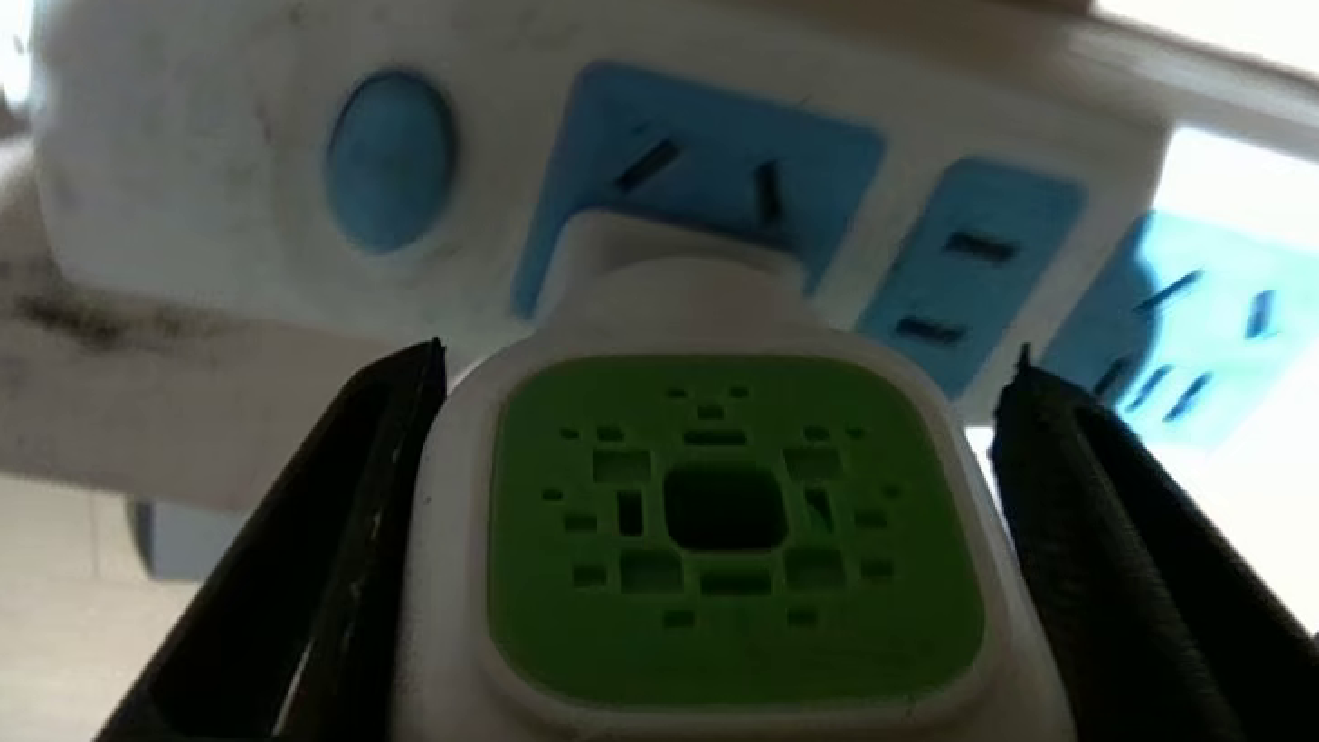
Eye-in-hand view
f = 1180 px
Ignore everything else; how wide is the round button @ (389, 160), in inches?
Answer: 0.6 inches
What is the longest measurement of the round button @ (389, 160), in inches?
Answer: 0.8 inches
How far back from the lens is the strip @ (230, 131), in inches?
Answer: 5.0 inches
